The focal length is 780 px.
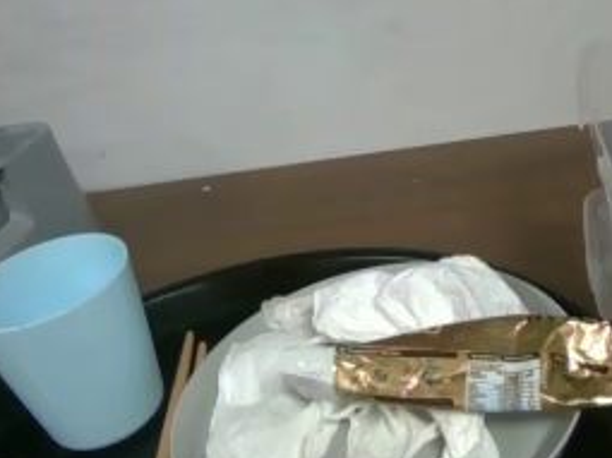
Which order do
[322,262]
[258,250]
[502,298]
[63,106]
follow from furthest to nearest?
[63,106]
[258,250]
[322,262]
[502,298]

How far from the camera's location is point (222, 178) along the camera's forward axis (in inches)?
26.39

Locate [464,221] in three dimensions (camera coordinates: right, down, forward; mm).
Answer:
(106, -5, 510)

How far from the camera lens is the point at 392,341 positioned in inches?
13.33

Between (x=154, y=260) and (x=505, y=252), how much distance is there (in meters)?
0.251

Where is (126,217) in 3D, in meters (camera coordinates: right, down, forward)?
(-0.141, -0.010, 0.647)

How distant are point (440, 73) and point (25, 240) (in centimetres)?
31.9

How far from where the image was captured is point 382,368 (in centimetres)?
32.8

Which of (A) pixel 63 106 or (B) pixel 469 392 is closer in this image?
(B) pixel 469 392

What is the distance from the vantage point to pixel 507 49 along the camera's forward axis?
1.900ft

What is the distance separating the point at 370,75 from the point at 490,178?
131 mm

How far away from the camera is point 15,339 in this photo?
35.0 centimetres

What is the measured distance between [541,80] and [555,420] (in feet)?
1.141

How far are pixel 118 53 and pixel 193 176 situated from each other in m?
0.116

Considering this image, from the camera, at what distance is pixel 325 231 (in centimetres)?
54.4

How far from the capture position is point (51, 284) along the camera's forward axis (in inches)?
16.10

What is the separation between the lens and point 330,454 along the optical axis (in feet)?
1.148

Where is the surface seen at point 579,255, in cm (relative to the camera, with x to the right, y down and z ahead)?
(16.1, 1.6, 44.2)

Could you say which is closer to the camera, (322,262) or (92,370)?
(92,370)

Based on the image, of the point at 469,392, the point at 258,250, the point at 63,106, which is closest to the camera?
the point at 469,392

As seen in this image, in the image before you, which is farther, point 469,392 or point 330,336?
point 330,336

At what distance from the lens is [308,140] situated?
2.129ft

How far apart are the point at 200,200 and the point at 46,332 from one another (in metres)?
0.301
